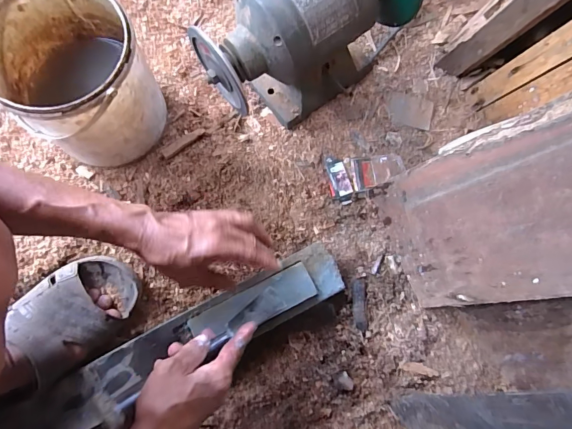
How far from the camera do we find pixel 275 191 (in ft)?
1.949

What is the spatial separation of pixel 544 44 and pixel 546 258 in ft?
0.845

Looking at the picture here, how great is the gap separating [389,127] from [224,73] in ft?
0.895

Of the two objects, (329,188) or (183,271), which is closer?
(183,271)

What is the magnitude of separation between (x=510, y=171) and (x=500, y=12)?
0.763ft

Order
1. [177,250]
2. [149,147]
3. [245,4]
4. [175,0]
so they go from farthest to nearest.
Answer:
[175,0] → [149,147] → [245,4] → [177,250]

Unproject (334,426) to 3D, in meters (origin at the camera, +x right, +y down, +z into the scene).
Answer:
(0.065, 0.289, 0.534)

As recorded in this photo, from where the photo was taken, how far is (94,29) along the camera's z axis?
54.0 cm

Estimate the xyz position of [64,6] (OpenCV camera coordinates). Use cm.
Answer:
(-28.3, -26.7, 49.6)

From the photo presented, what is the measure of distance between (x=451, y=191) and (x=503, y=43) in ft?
0.763

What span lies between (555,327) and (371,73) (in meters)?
0.437

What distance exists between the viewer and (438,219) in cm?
50.5

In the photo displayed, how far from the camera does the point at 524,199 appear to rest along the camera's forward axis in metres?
0.413

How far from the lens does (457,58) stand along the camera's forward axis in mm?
593

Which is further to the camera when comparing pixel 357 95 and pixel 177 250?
pixel 357 95

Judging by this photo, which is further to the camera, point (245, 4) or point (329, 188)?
point (329, 188)

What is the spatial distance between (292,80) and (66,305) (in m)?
0.429

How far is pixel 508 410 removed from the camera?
389 mm

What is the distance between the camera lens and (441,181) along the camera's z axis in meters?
0.486

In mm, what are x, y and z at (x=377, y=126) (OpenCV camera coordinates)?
(143, -138, 614)

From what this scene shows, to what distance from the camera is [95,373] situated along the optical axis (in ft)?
1.707

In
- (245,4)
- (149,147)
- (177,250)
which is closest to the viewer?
(177,250)

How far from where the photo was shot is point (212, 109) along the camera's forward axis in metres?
0.614
